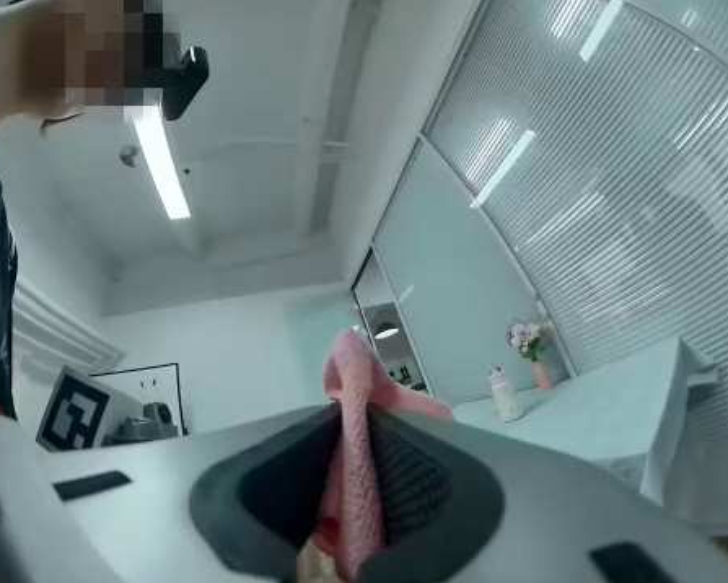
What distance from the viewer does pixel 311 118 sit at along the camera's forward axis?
1.997m

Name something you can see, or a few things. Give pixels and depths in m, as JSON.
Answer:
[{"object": "pink cloth", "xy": [352, 463], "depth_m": 0.089}]

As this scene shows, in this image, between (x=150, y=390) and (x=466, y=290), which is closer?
(x=466, y=290)

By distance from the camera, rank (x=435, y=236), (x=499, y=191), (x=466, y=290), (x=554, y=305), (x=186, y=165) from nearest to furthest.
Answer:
(x=554, y=305)
(x=499, y=191)
(x=466, y=290)
(x=435, y=236)
(x=186, y=165)

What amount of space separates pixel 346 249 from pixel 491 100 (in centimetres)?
227.5

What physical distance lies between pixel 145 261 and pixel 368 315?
3.143 m

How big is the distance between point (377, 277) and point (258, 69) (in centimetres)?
247.2

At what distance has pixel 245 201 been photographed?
2668mm

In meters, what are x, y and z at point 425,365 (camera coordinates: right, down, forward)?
(0.475, 0.568, 1.826)

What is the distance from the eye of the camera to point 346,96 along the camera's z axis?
80.90 inches

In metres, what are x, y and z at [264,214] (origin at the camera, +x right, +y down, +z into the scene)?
(-1.292, -1.007, 2.964)

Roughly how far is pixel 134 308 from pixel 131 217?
1.100 metres

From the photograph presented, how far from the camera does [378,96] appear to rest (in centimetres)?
172.5

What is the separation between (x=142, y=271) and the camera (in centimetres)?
256.2

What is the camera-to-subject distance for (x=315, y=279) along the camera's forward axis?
3128 mm

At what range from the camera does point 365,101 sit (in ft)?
6.328

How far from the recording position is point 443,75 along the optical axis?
109.6 centimetres
